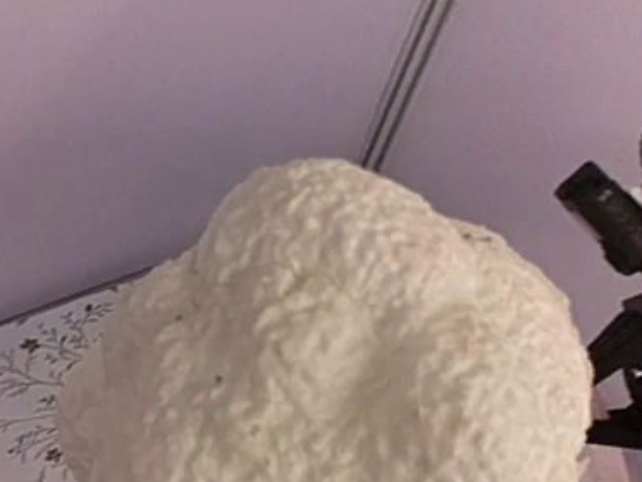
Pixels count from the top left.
1. The spot at pixel (381,360) and the spot at pixel (312,19): which of them is farther from the lens?
spot at pixel (312,19)
2. The spot at pixel (128,160) and the spot at pixel (364,458): which of them is farther from the lens?
spot at pixel (128,160)
3. The spot at pixel (183,247) and the spot at pixel (131,62): which of them is farther from the lens?
spot at pixel (183,247)
4. How far away from the viewer does the spot at pixel (9,21) sit (cm)?
37.2
5. Let me check the distance from the spot at pixel (183,247) to the spot at pixel (9,21). (Unit: cm)
37.6
